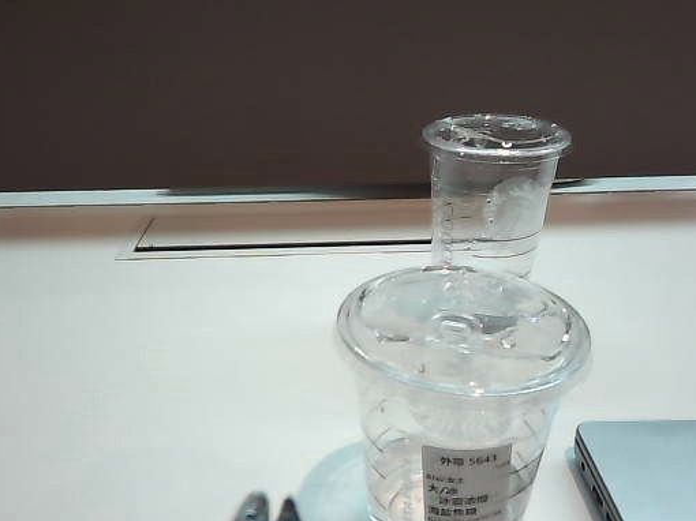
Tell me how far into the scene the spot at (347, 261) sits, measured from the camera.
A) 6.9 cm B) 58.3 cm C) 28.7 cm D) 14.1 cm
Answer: B
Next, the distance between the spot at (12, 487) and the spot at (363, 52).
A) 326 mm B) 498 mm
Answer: B
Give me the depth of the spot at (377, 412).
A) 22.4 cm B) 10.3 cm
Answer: A
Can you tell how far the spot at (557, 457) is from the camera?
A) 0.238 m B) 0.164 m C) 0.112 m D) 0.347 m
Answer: D
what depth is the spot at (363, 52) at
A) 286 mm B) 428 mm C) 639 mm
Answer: C
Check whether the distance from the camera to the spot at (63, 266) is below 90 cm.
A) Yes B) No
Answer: A
